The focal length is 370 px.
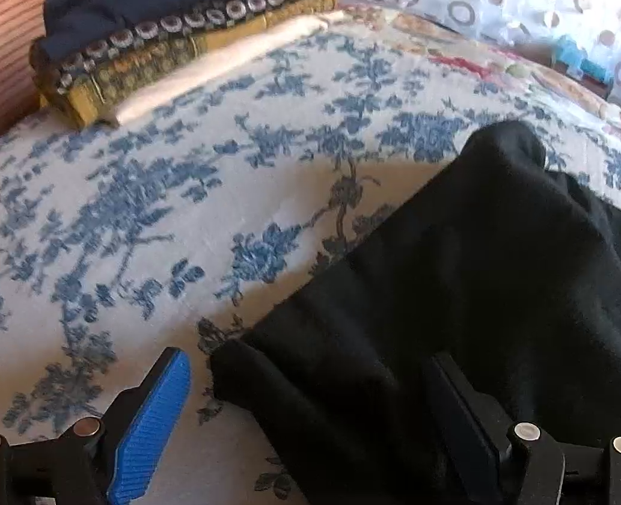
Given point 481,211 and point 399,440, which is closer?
point 399,440

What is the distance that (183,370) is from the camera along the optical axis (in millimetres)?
105

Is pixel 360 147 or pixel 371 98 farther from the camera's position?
pixel 371 98

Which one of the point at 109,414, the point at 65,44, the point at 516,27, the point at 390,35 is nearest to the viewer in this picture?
the point at 109,414

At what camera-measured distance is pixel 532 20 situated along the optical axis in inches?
51.06

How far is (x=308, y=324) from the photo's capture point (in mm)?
128

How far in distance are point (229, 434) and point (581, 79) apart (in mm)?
1846

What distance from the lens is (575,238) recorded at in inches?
4.42

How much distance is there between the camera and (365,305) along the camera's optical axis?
0.13 meters

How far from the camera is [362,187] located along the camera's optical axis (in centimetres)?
18.9

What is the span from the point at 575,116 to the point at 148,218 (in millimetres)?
1089

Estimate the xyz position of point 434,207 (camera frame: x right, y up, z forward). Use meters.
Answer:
(0.051, 0.019, 0.148)

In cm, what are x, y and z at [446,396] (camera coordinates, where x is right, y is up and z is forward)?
(3.6, -3.8, 8.9)

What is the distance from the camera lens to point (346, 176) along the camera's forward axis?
0.637 feet

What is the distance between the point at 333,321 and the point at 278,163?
0.352 ft

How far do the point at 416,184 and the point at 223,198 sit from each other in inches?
4.00

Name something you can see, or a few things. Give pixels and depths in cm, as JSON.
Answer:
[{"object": "bed", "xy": [124, 229], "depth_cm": 17.4}]

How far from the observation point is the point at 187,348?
5.34 inches
